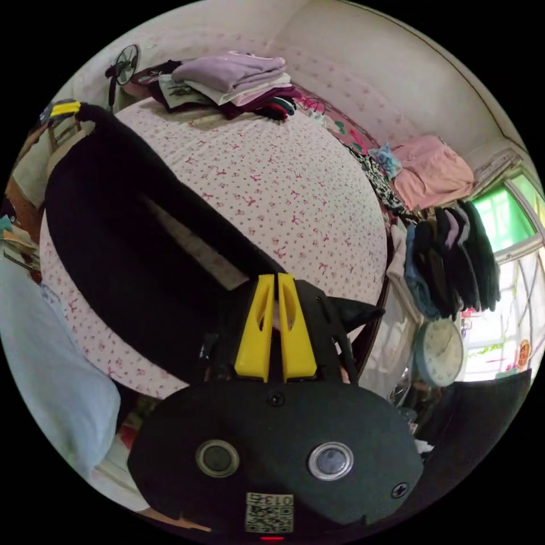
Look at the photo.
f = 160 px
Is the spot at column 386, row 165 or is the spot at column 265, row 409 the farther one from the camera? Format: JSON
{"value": "spot at column 386, row 165"}
